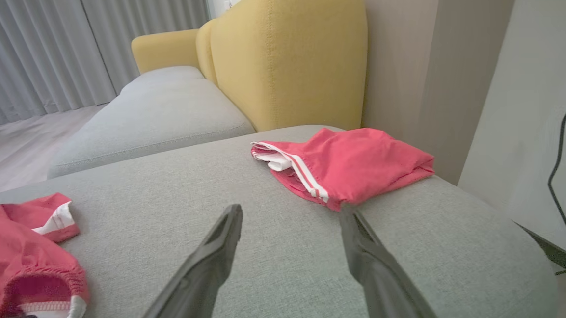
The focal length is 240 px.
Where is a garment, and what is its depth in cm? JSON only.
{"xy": [349, 165], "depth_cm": 29.8}
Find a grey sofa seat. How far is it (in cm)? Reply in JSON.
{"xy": [150, 199], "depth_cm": 30.4}
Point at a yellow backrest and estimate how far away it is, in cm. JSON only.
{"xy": [283, 47], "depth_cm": 57.8}
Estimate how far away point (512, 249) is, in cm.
23.7
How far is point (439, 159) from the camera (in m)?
0.713
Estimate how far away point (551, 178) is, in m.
0.524
